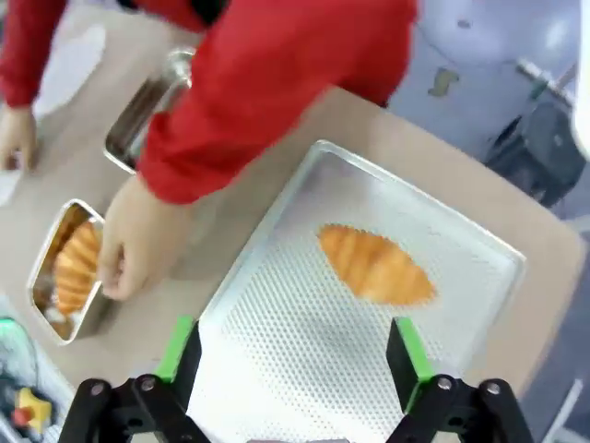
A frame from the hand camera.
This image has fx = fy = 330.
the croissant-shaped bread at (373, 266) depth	0.33 metres
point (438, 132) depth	1.32 metres
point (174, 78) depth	0.46 metres
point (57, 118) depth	0.51 metres
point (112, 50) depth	0.52 metres
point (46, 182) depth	0.48 metres
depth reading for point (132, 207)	0.27 metres
